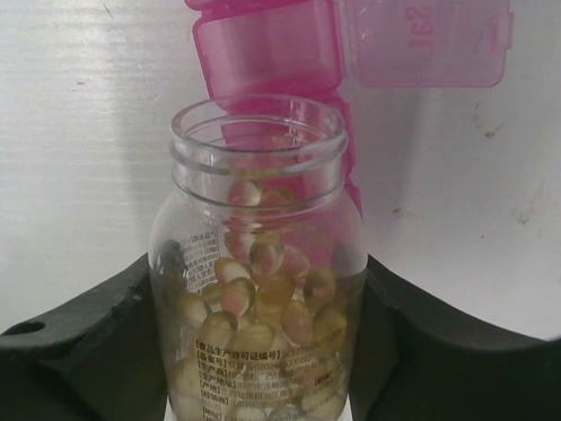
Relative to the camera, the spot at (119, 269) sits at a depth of 0.184m.
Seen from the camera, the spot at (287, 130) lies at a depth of 0.105m.
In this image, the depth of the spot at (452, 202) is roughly 0.170m.
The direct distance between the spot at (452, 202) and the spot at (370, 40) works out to 0.082m.
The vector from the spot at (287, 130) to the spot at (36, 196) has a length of 0.114m.
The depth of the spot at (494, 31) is 0.099m.
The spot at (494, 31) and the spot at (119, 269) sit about 0.159m from each other.
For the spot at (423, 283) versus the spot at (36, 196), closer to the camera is the spot at (36, 196).
